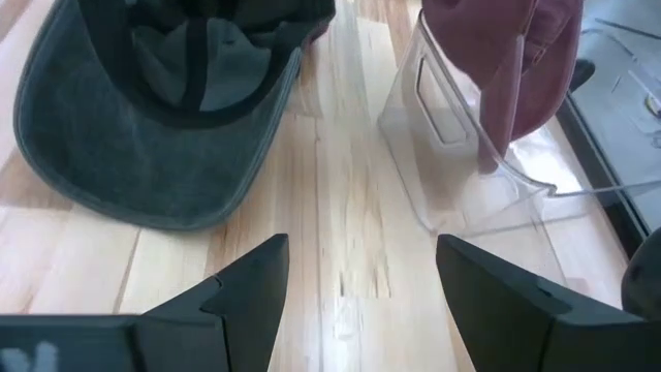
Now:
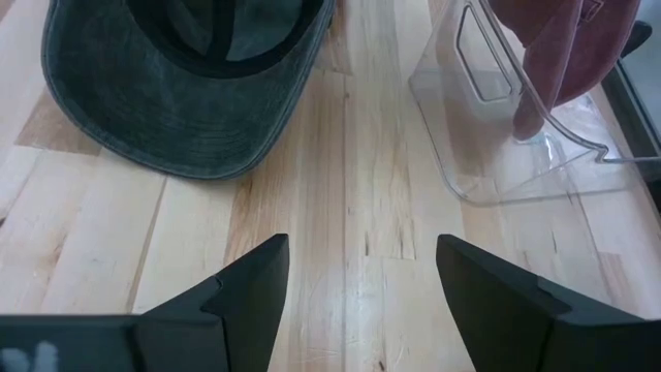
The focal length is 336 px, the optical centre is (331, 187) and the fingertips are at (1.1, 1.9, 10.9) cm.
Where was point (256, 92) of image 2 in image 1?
[228, 142]
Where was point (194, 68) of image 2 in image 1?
[167, 120]
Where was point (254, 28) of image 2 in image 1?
[226, 80]
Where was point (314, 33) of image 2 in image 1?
[283, 83]
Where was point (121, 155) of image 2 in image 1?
[93, 209]
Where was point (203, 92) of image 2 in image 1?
[177, 144]
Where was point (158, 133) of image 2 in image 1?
[131, 186]
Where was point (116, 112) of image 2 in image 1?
[88, 167]
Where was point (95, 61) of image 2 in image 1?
[68, 120]
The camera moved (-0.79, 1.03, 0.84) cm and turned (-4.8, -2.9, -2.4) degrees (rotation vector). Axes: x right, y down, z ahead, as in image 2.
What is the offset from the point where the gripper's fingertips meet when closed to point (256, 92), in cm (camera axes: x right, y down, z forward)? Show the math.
Same point in image 1: (228, 142)
Lens distortion: small
With the camera's turn undone = (228, 142) rotated by (4.8, 2.9, 2.4) degrees = (247, 110)
Disparity in y = 110 − 92 = 18 px
Pixels from centre = 110 − 187 = -77 px
Depth = (focal length × move down − pixels from centre × move ahead) / disparity = (336 × 1.03 − (-77) × 0.84) / 18 = (346.08 − (-64.68)) / 18 = 410.76 / 18 = 22.8 cm
Right of the camera = (x − centre x) × depth / focal length = (256 − 331) × 22.8 / 336 = -5.1 cm
Down from the camera = (y − centre y) × depth / focal length = (92 − 187) × 22.8 / 336 = -6.4 cm
Offset = (right, down, depth) − fingertips = (-5.1, -6.4, 22.8) − (1.1, 1.9, 10.9) = (-6.2, -8.3, 11.9) cm
Would closing now pinch that exact spot? no
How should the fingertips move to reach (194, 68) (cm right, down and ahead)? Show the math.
Same point in image 1: (167, 120)
Lens distortion: small
With the camera's turn undone = (167, 120) rotated by (4.8, 2.9, 2.4) degrees = (188, 86)
Disparity in y = 86 − 68 = 18 px
Pixels from centre = 86 − 187 = -101 px
Depth = (focal length × move down − pixels from centre × move ahead) / disparity = (336 × 1.03 − (-101) × 0.84) / 18 = (346.08 − (-84.84)) / 18 = 430.92 / 18 = 23.9 cm
Right of the camera = (x − centre x) × depth / focal length = (194 − 331) × 23.9 / 336 = -9.7 cm
Down from the camera = (y − centre y) × depth / focal length = (68 − 187) × 23.9 / 336 = -8.5 cm
Offset = (right, down, depth) − fingertips = (-9.7, -8.5, 23.9) − (1.1, 1.9, 10.9) = (-10.8, -10.4, 13.0) cm
Would closing now pinch that exact spot? no
